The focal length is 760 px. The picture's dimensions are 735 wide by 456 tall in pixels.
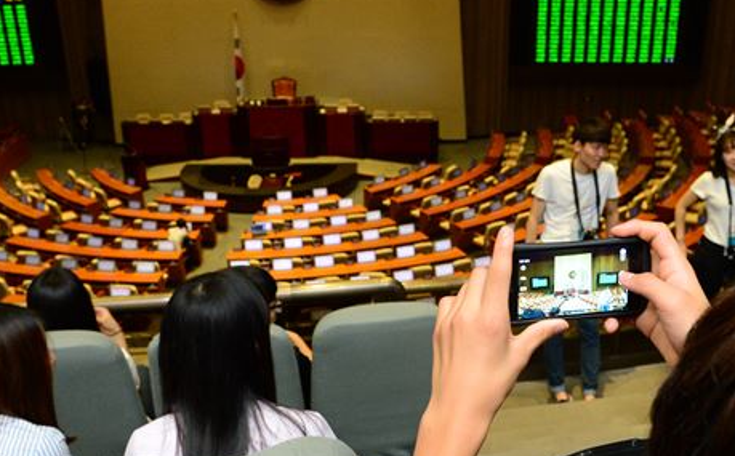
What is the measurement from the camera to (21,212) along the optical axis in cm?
946

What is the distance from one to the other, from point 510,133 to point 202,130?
6.02 m

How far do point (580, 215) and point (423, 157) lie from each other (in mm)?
9441

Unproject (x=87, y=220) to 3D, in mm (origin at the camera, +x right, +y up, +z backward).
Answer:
(-3470, 99, -9272)

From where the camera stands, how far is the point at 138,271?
24.3 ft

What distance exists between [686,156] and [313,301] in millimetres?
10415

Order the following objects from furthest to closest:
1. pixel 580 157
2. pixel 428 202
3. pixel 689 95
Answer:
pixel 689 95 → pixel 428 202 → pixel 580 157

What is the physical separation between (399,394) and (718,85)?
14416 mm

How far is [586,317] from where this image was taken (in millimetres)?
1548

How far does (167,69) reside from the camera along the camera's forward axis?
14.2m

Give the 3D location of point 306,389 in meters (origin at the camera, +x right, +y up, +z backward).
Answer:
(-0.21, -0.56, -2.61)

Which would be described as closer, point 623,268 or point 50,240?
point 623,268

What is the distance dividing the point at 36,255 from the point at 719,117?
10.6 meters

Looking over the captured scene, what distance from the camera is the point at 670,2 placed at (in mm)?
13797

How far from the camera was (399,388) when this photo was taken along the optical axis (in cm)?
245

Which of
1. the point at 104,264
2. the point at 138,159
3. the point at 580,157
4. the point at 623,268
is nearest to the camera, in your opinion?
the point at 623,268

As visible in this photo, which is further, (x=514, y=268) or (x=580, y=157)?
(x=580, y=157)

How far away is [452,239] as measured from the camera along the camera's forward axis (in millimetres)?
8862

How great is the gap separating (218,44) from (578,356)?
1151 centimetres

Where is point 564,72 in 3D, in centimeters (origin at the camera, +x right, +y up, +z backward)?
(359, 284, -1416)

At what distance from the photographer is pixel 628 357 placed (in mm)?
4145

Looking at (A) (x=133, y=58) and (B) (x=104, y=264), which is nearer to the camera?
(B) (x=104, y=264)

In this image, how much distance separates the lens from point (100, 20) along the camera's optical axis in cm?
1460
